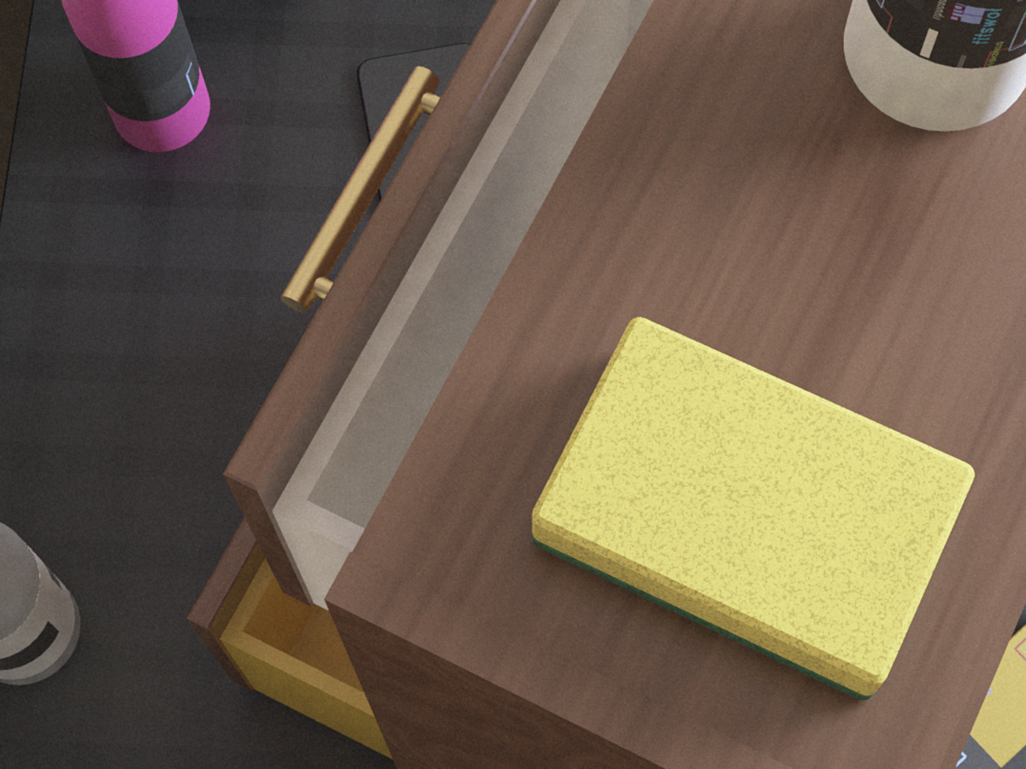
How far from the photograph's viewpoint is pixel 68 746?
108.3 centimetres

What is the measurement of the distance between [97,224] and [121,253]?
2.5cm

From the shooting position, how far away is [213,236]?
46.71 inches

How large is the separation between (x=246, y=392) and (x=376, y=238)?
536mm

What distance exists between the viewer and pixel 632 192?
61.5 cm

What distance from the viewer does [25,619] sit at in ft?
3.309

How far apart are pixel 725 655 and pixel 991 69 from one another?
0.621 ft

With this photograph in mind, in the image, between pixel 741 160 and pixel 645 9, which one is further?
pixel 645 9

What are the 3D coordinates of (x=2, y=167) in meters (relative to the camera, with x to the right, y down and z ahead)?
(-0.338, -0.143, 1.313)

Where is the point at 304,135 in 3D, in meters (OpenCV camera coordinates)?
(-0.127, -0.152, 1.209)

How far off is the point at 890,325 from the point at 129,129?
0.692 metres

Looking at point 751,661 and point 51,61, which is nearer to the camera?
point 751,661

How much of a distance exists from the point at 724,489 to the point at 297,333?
0.640 meters

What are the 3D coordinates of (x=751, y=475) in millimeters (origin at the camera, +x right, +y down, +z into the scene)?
(67, 25, 556)

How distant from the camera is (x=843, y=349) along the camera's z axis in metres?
0.596

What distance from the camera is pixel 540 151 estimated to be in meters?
0.731

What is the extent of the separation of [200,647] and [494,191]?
0.493m

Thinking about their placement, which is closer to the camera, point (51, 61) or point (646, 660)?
point (646, 660)

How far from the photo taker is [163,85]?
113.7cm

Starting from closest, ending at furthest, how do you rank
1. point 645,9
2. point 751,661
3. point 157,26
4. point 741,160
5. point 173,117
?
1. point 751,661
2. point 741,160
3. point 645,9
4. point 157,26
5. point 173,117

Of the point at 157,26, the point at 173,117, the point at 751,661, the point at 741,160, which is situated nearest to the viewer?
the point at 751,661

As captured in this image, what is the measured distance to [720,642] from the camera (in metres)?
0.566

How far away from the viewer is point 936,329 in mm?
598
